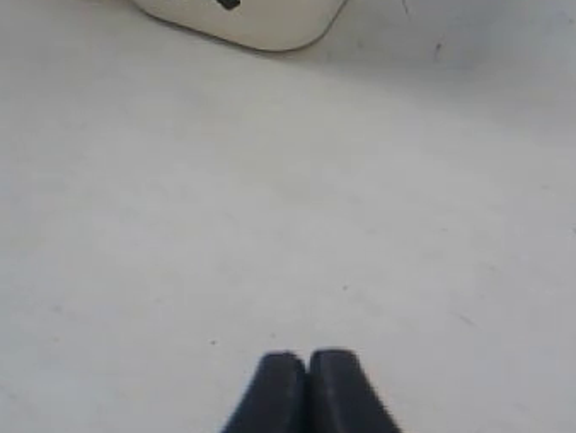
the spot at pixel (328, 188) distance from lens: 497 millimetres
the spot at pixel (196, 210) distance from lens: 476 millimetres
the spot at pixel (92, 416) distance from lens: 385 millimetres
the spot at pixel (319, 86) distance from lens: 562 millimetres
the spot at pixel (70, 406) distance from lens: 388 millimetres
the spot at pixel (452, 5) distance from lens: 643 millimetres
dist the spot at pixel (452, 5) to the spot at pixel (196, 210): 292 millimetres
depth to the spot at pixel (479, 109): 560 millimetres
